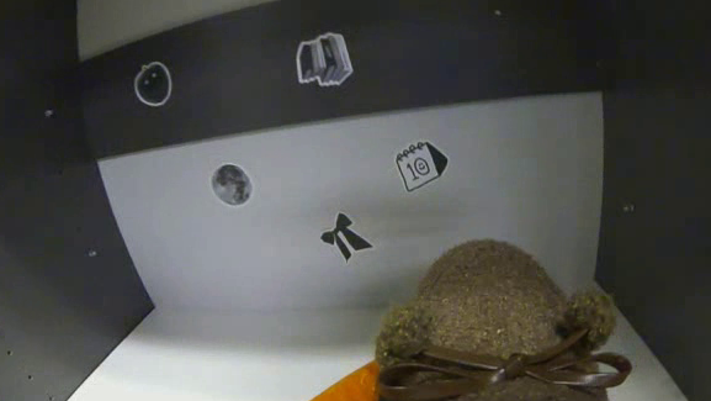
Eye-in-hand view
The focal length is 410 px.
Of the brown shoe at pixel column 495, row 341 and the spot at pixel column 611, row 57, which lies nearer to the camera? The brown shoe at pixel column 495, row 341
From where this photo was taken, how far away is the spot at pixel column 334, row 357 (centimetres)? 31.0 centimetres
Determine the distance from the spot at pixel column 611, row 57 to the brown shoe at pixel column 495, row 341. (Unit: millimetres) 271 millimetres
